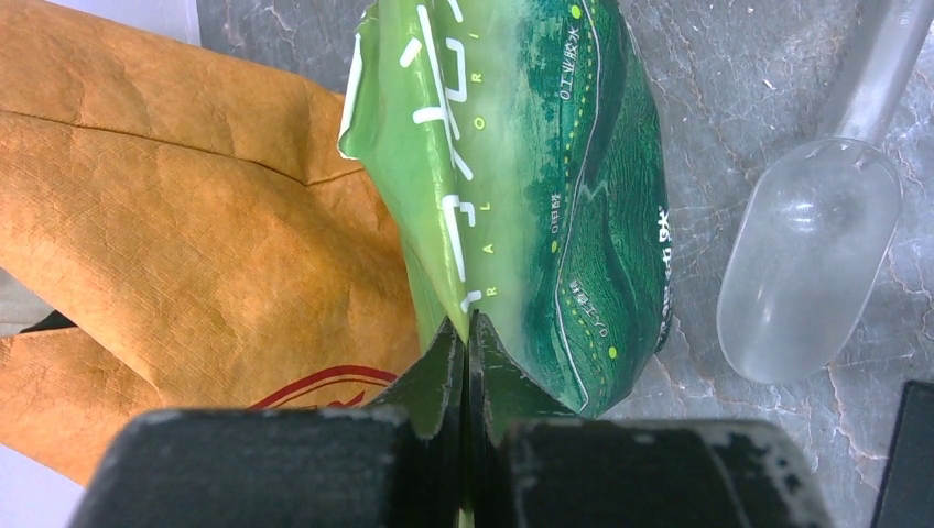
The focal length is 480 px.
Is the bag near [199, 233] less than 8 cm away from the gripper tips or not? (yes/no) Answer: No.
